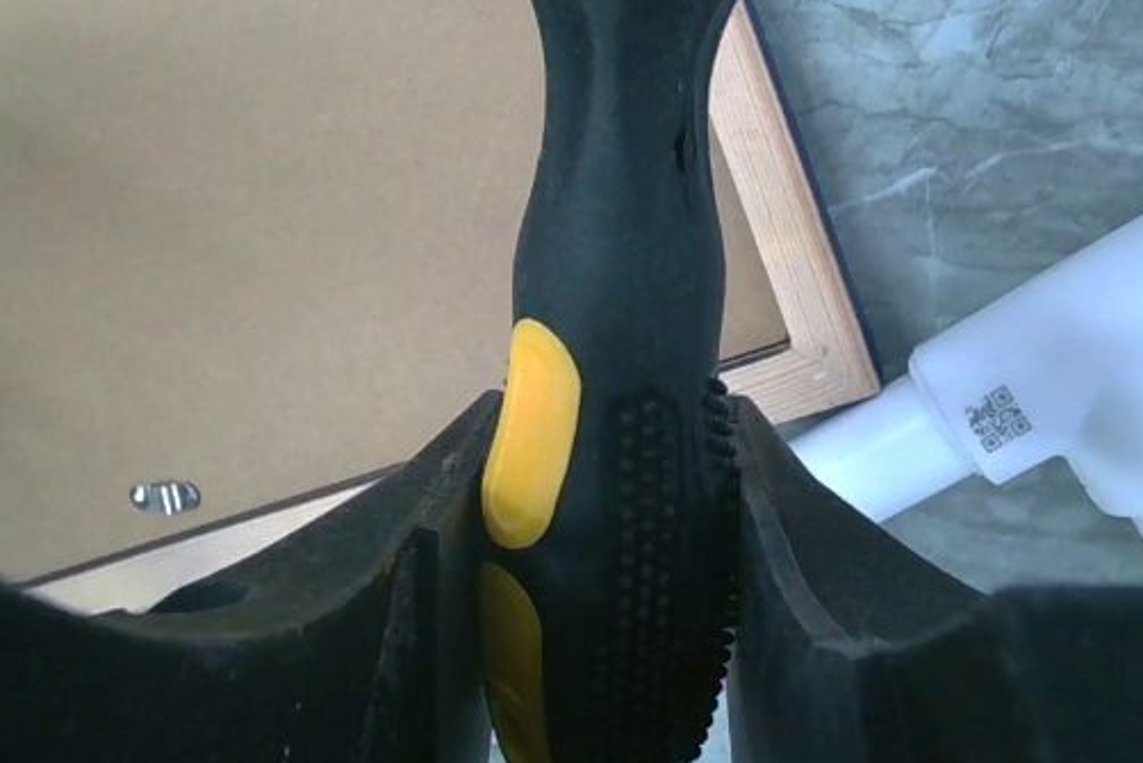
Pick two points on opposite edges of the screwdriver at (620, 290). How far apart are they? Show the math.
Actual size ≈ 2.3 cm
Opposite edges: (513, 288), (723, 292)
Size in the image = √((723 - 513)² + (292 - 288)²) = 210 px
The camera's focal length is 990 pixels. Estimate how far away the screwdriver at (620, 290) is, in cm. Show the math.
Depth = focal length · actual size / size in the image = 990 · 2.3 / 210 = 10.8 cm
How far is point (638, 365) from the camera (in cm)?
10.2
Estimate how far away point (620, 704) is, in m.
0.107
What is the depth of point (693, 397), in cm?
10.6
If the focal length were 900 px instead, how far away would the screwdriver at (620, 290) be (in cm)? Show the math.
Depth = focal length · actual size / size in the image = 900 · 2.3 / 210 = 9.9 cm
